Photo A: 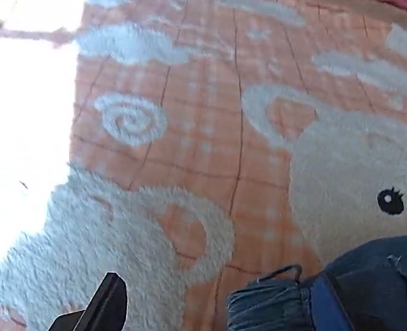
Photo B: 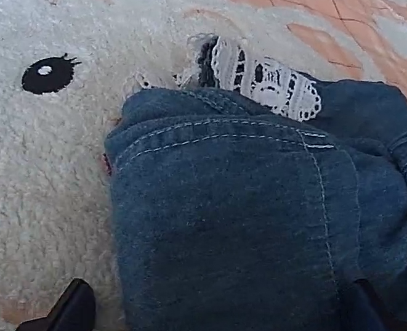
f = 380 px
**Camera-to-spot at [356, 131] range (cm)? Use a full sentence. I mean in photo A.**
The camera sees the spot at [356, 131] at a depth of 35.1 cm.

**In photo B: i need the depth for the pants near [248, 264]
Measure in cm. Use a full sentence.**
The z-distance from the camera to the pants near [248, 264] is 10.3 cm.

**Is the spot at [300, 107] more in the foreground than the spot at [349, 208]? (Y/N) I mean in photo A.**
N

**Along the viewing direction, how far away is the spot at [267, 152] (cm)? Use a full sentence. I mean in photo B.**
Relative to the camera, the spot at [267, 152] sits at a depth of 11.8 cm.

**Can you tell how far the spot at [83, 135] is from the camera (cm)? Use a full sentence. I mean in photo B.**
From where the picture was taken, the spot at [83, 135] is about 15.6 cm away.

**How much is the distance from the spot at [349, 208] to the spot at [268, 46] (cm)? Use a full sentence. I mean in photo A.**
Measured point to point, the spot at [349, 208] and the spot at [268, 46] are 26.4 cm apart.

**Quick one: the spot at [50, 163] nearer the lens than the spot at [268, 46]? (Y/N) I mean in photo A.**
Y

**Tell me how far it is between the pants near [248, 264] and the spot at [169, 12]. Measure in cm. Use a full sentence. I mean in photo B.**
Taking depth into account, the pants near [248, 264] and the spot at [169, 12] are 18.9 cm apart.

